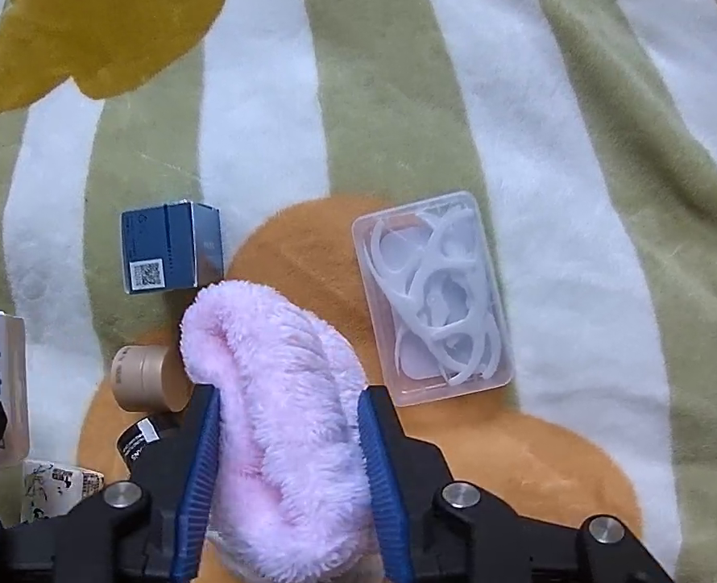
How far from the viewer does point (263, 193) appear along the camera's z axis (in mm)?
230

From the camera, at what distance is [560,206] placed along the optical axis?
218mm

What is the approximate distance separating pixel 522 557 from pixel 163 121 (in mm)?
266

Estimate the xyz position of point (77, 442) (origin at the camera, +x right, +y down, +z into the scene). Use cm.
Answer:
(-15.4, 8.7, 23.5)

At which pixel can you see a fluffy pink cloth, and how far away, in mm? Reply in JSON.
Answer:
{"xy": [287, 436], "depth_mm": 110}

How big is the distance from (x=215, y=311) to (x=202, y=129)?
0.151 metres

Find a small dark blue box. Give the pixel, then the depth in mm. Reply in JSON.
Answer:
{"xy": [170, 247], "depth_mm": 198}

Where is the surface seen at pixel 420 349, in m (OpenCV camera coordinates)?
(0.027, 0.025, 0.213)

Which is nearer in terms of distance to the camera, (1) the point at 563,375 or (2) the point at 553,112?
(1) the point at 563,375

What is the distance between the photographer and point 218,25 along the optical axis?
26.2 centimetres

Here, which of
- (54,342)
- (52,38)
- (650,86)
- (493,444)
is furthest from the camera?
(52,38)

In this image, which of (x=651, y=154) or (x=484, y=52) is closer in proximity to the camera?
(x=651, y=154)

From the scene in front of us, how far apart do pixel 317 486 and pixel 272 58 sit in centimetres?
23.0

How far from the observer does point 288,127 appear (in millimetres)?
238

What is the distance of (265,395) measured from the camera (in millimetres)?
117

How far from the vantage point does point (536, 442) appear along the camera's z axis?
0.635ft

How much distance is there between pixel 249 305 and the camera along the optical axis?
13.1cm

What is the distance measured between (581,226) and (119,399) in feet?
0.764

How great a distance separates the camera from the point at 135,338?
0.787 feet

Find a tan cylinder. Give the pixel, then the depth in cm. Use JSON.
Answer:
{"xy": [146, 376], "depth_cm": 21.2}
